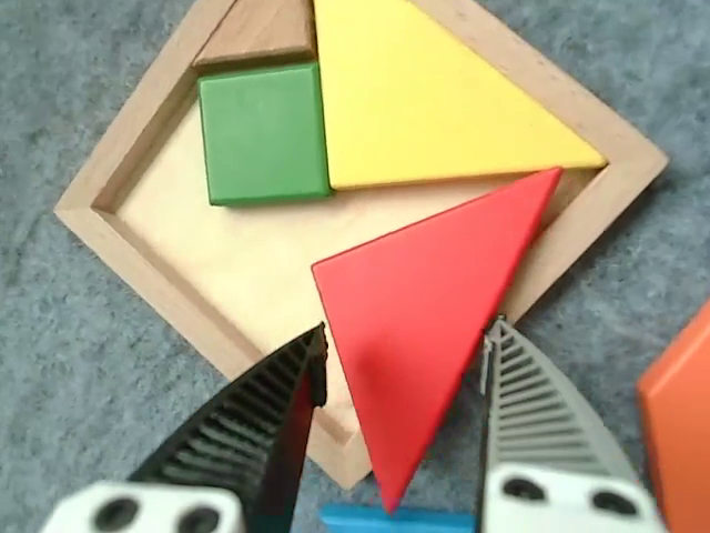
Of the red triangle seen at (427, 322) and the spot at (256, 209), the shallower in depth is the red triangle seen at (427, 322).
distance from the wooden tray seen at (638, 167) to the red triangle seen at (427, 322) is roughly 6.2 cm
Comparing the spot at (67, 289) and the wooden tray seen at (638, 167), the smaller distance from the camera belongs to the wooden tray seen at (638, 167).
The camera is separated from the spot at (182, 273) by 15.4 cm.
Of the spot at (70, 307) and the spot at (669, 465), the one with the larger depth is the spot at (70, 307).
The spot at (364, 23) lies at roughly 12.9 cm from the camera.
